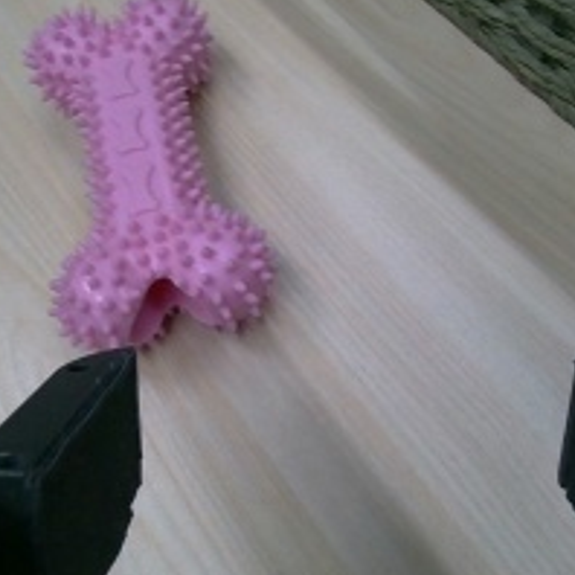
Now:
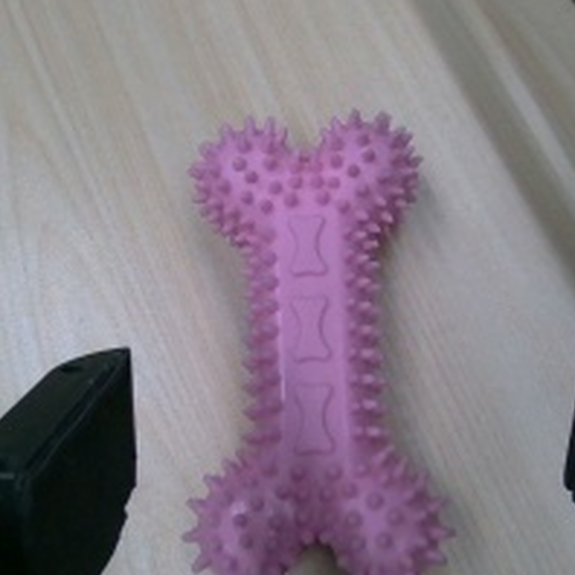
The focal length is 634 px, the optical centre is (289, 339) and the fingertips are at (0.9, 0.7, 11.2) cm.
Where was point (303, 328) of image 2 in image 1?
[123, 131]
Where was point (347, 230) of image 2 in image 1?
[151, 64]
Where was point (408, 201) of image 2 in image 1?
[202, 46]
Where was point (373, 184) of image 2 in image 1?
[166, 30]
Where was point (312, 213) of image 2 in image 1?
[121, 58]
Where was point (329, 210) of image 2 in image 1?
[135, 54]
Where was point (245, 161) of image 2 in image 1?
[62, 33]
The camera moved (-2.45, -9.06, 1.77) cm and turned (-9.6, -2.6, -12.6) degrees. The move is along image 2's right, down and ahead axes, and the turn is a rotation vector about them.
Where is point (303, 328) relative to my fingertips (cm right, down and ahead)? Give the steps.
Same point in image 1: (123, 131)
Lens distortion: small
Without the rotation = (123, 131) rotated by (9.6, 2.6, 12.6) degrees = (206, -23)
Parallax in y = -23 - 328 = -351 px
Pixels from centre = -23 - 339 = -362 px
Depth = (focal length × move down - pixels from centre × move ahead) / parallax = (634 × (-9.06) - (-362) × 1.77) / (-351) = (-5744.04 - (-640.74)) / (-351) = -5103.3 / (-351) = 14.5 cm
Right of the camera = (x - centre x) × depth / focal length = (303 - 289) × 14.5 / 634 = 0.3 cm
Down from the camera = (y - centre y) × depth / focal length = (328 - 339) × 14.5 / 634 = -0.3 cm
Offset = (right, down, depth) - fingertips = (0.3, -0.3, 14.5) - (0.9, 0.7, 11.2) = (-0.6, -1.0, 3.3) cm
Is that point where the fingertips would close? no
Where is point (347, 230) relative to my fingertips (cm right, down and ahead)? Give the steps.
Same point in image 1: (151, 64)
Lens distortion: small
Without the rotation = (151, 64) rotated by (9.6, 2.6, 12.6) degrees = (250, -94)
Parallax in y = -94 - 230 = -324 px
Pixels from centre = -94 - 339 = -433 px
Depth = (focal length × move down - pixels from centre × move ahead) / parallax = (634 × (-9.06) - (-433) × 1.77) / (-324) = (-5744.04 - (-766.41)) / (-324) = -4977.63 / (-324) = 15.4 cm
Right of the camera = (x - centre x) × depth / focal length = (347 - 289) × 15.4 / 634 = 1.4 cm
Down from the camera = (y - centre y) × depth / focal length = (230 - 339) × 15.4 / 634 = -2.6 cm
Offset = (right, down, depth) - fingertips = (1.4, -2.6, 15.4) - (0.9, 0.7, 11.2) = (0.5, -3.3, 4.2) cm
Is that point where the fingertips would close? no
